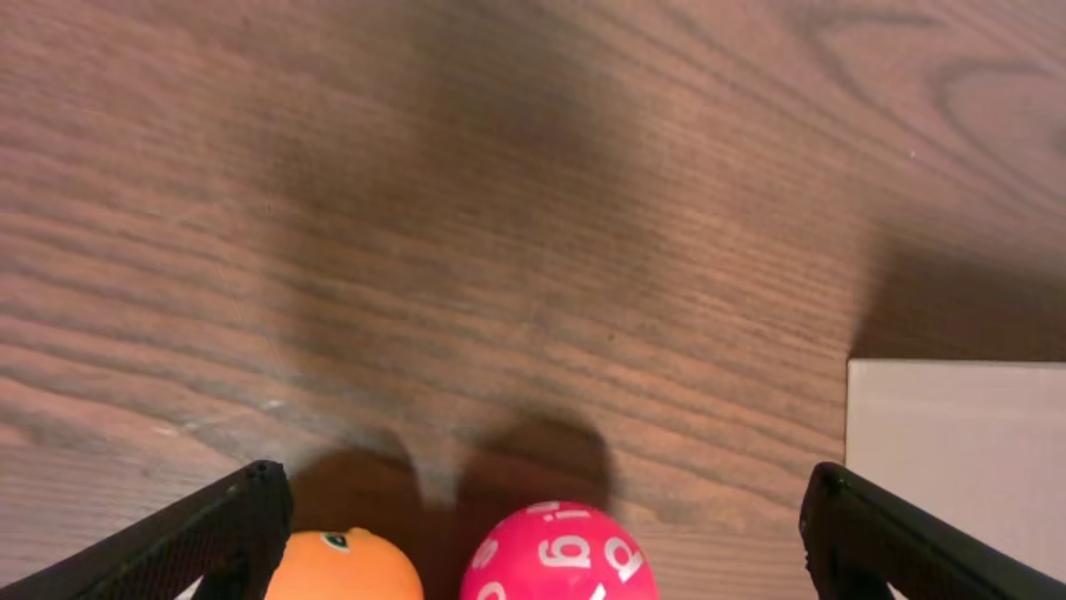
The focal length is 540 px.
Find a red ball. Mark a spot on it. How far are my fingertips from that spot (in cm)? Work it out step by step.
Where the fingertips would meet: at (531, 493), depth ≈ 9.5 cm
Red ball: at (557, 552), depth ≈ 16.2 cm
Forward = object depth - fingertip depth = 16.2 - 9.5 = 6.7 cm
Right of the fingertips ≈ 0.7 cm
Down from the fingertips ≈ 4.2 cm
Distance = √(forward² + right² + down²) = √(6.7² + 0.7² + 4.2²) = 7.9 cm
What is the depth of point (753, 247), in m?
0.25
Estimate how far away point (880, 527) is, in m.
0.08
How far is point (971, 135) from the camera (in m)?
0.30
